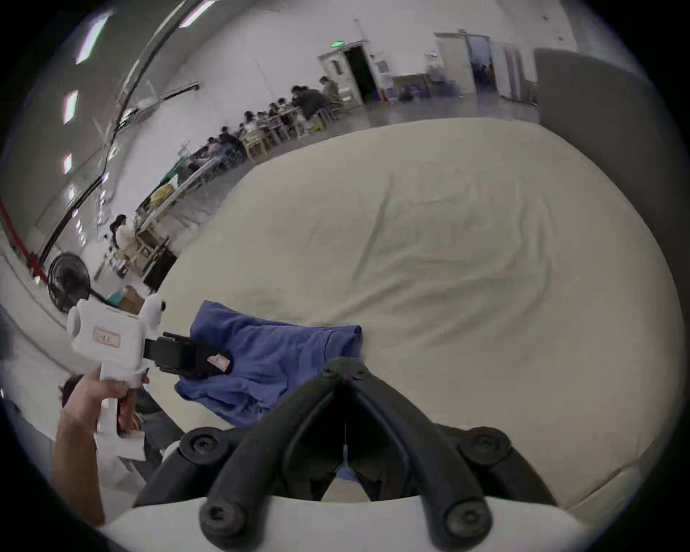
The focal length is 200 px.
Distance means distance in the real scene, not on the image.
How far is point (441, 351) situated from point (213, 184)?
6533 millimetres

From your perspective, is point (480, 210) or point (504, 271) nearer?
point (504, 271)

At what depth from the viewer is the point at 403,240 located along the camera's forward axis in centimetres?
38.2

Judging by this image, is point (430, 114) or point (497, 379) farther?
point (430, 114)

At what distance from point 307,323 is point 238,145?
6101 mm

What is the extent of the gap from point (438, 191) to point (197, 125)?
10216mm

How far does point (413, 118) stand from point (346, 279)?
3.792 m

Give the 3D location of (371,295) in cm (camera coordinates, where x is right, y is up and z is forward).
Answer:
(4.4, -3.1, 33.3)

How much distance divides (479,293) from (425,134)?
30.73 inches

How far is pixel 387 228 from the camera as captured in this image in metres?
0.415

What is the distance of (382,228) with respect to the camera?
41.9 cm

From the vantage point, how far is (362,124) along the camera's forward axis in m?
3.167

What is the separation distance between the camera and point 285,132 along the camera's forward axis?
14.118 feet

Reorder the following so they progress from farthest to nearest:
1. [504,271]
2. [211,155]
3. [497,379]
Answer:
1. [211,155]
2. [504,271]
3. [497,379]

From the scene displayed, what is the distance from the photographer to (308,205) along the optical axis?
593 millimetres

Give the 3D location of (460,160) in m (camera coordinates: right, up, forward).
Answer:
(0.353, 0.355, 0.496)

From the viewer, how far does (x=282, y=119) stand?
13.570 feet

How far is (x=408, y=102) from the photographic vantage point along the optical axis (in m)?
3.897

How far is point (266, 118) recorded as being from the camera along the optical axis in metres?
4.076

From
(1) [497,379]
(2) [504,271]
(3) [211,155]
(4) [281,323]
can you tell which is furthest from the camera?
(3) [211,155]

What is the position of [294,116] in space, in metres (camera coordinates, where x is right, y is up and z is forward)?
(-1.166, 3.699, 3.691)

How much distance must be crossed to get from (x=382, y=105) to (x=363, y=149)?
549.5 cm

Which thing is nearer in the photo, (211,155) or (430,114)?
(430,114)
